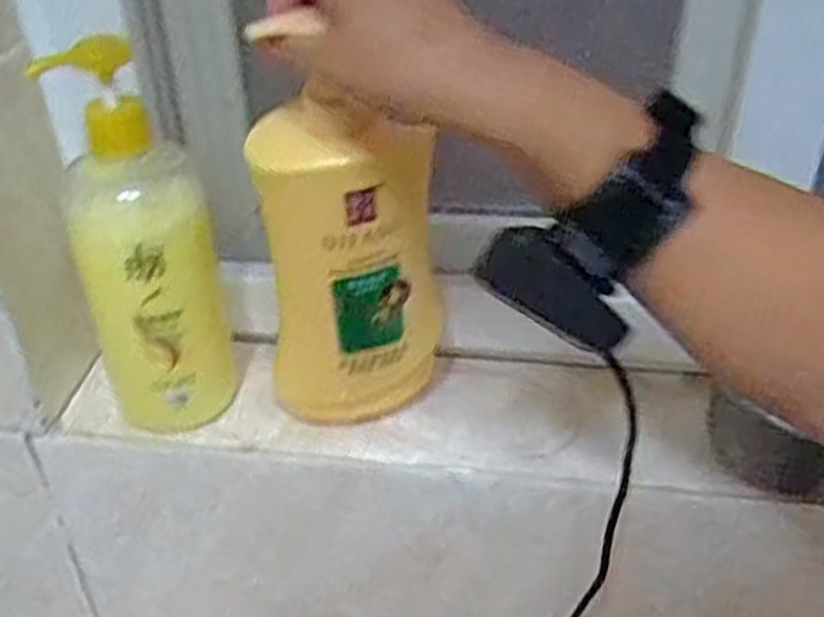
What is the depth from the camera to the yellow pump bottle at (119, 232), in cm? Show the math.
Edge pixels: (91, 34), (191, 431)
Actual span across the view ≈ 24.9 cm
Span in pixels = √((191 − 91)² + (431 − 34)²) = 409 px
Focal length ≈ 880 px
Distance = focal length × actual span ÷ span in pixels = 880 × 24.9 ÷ 409 = 53.6 cm
